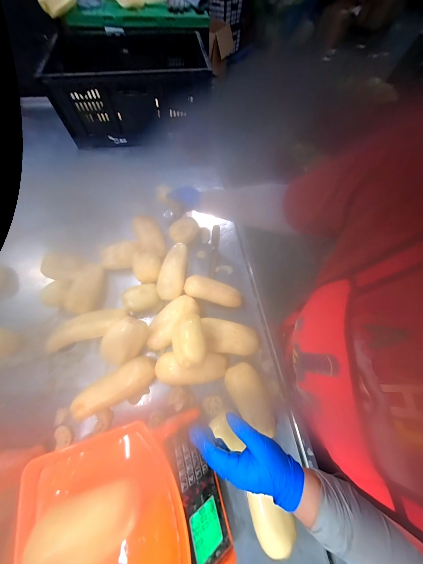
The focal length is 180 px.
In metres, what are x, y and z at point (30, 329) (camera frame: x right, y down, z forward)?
(-0.509, 0.134, 0.507)

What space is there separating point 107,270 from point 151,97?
0.618m

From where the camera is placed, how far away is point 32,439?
0.386m

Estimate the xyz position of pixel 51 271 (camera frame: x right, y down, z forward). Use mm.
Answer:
(-441, -28, 495)

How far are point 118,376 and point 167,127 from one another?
2.964 ft

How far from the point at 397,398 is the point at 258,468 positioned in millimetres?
199

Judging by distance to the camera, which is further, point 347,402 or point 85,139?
point 85,139

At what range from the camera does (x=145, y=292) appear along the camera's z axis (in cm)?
48.4

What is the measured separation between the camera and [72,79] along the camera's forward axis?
55.8cm

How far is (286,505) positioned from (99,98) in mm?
1097

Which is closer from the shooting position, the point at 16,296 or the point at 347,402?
the point at 347,402

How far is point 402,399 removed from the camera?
0.159m

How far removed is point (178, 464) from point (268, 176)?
1.268 m

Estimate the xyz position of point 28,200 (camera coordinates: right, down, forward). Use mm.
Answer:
(-847, -376, 832)

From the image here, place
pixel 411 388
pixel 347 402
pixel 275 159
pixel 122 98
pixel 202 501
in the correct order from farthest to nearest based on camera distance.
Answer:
pixel 275 159 > pixel 122 98 > pixel 202 501 > pixel 347 402 > pixel 411 388

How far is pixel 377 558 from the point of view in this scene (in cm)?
20.1

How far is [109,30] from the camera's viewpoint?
2.096 ft

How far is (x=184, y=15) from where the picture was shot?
0.609m

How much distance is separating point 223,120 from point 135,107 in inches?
15.20

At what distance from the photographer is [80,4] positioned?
0.592m

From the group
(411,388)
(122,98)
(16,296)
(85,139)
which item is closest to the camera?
(411,388)

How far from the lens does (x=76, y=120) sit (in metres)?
0.651

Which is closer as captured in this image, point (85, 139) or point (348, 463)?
point (348, 463)
